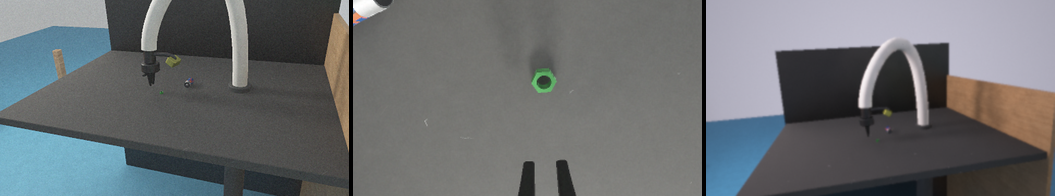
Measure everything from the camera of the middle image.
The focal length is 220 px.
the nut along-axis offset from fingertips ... 1 inch
